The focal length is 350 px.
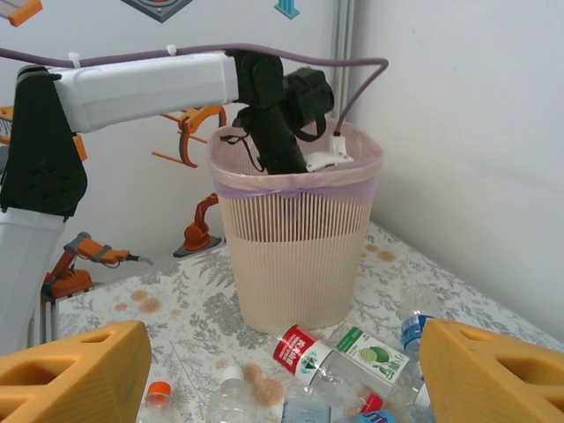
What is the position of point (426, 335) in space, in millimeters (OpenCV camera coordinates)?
(38, 33, 91)

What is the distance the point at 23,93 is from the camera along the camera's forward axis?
282mm

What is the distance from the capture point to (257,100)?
0.402 m

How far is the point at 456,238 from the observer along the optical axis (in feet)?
2.446

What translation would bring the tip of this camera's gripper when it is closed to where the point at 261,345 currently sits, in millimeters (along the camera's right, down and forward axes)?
(-36, 185, 473)

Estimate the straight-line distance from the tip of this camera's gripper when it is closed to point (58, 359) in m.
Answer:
0.052

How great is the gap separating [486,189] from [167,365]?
2.120ft

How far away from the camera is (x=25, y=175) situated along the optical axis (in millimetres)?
302

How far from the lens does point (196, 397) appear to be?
0.490m

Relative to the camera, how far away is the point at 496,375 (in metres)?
0.063

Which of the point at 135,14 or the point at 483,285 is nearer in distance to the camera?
the point at 135,14

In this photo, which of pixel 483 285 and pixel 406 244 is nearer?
pixel 483 285

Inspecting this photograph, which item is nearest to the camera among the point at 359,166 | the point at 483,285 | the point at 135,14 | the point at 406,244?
the point at 359,166

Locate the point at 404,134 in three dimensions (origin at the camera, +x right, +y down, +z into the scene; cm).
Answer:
(28.0, -17.7, 80.0)

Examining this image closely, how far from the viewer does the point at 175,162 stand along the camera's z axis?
0.744 metres

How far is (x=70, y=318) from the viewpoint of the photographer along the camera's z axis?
62.1cm

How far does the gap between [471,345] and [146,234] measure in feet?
2.583

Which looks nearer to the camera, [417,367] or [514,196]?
[417,367]

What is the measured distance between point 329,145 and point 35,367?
0.603 meters

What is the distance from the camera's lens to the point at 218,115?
2.462ft

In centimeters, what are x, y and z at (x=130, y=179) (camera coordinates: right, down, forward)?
(-31.2, -6.5, 71.0)

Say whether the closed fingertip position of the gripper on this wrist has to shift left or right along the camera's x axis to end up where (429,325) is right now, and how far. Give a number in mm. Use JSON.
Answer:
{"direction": "right", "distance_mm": 38}

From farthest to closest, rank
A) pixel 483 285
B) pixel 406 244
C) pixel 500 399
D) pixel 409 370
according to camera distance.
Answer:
pixel 406 244 > pixel 483 285 > pixel 409 370 > pixel 500 399

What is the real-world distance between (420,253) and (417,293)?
14.1 centimetres

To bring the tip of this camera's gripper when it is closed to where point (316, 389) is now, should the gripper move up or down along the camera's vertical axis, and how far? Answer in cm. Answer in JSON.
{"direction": "down", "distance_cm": 21.0}

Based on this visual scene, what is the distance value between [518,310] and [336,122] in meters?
0.502

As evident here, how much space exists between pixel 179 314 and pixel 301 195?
35.4cm
